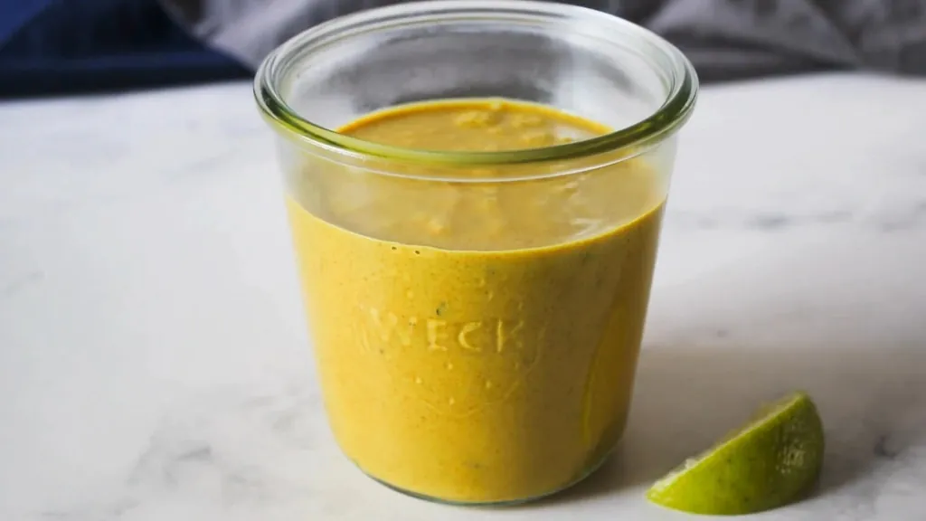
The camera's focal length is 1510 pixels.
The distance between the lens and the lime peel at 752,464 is 380 mm.
